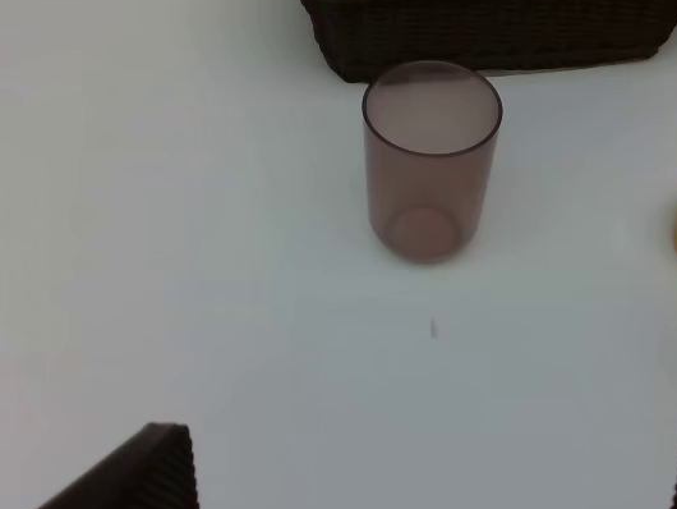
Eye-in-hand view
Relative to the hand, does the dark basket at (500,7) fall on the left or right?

Right

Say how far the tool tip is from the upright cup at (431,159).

Approximately 240 mm

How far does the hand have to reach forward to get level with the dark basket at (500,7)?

Approximately 397 mm

